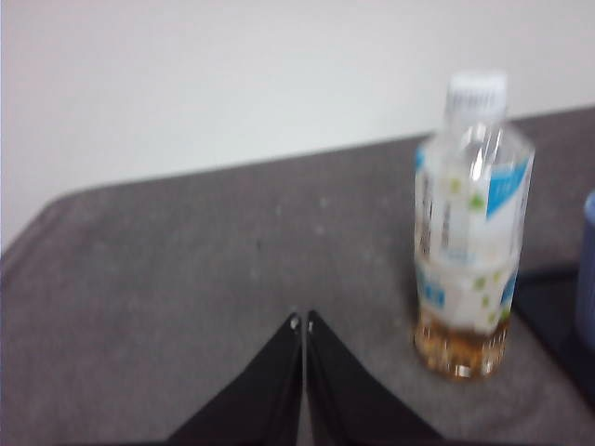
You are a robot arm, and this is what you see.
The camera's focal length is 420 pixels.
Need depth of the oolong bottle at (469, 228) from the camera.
9.0 in
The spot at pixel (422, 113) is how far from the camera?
28.1 in
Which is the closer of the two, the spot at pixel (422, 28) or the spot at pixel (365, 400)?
the spot at pixel (365, 400)
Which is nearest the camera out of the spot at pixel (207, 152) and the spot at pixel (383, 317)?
the spot at pixel (383, 317)
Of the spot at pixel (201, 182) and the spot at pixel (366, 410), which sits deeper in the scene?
the spot at pixel (201, 182)
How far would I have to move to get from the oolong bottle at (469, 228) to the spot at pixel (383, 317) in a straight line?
6.4 in
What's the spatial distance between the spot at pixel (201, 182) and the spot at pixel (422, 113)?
15.2 in
